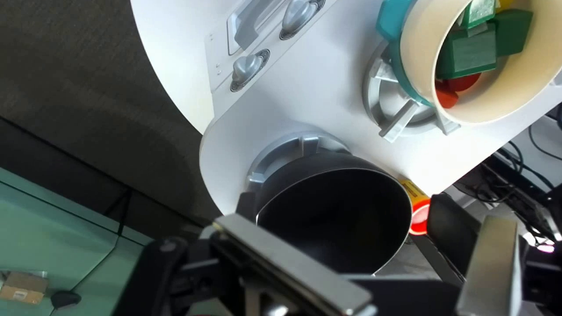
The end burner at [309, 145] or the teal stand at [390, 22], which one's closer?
teal stand
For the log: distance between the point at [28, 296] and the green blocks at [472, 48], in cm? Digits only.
172.3
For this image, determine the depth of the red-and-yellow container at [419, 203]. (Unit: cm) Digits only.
37.8
